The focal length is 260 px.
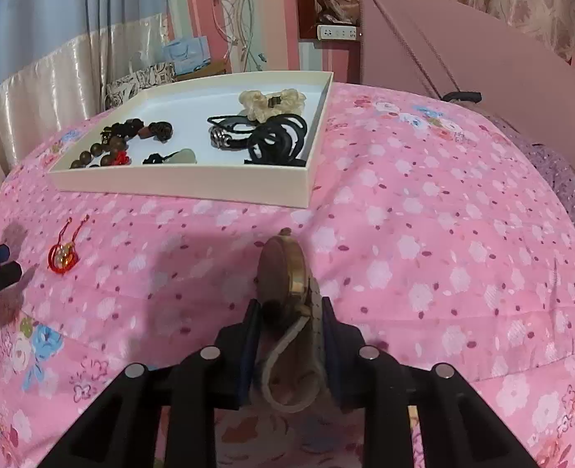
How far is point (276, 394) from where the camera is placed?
3.87 inches

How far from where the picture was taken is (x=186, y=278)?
14.3cm

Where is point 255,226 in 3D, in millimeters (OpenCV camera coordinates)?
(-21, -5, 167)

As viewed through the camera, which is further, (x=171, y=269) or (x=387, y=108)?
(x=387, y=108)

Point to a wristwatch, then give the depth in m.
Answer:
[285, 277], 0.101 m

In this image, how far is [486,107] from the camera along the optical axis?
0.66m

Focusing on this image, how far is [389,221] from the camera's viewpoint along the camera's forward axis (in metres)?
0.16

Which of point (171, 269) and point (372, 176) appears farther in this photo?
point (372, 176)

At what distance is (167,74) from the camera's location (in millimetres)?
616

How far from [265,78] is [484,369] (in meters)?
0.39

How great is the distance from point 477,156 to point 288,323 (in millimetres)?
258

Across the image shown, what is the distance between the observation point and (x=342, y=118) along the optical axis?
250 millimetres

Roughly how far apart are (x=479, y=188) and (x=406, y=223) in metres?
0.10

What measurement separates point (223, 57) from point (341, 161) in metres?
0.99

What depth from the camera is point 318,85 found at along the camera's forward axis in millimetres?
310

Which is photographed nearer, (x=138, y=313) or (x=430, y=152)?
(x=138, y=313)

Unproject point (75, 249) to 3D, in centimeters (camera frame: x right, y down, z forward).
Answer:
(-18.3, 1.3, 16.4)

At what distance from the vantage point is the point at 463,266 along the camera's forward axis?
0.13m
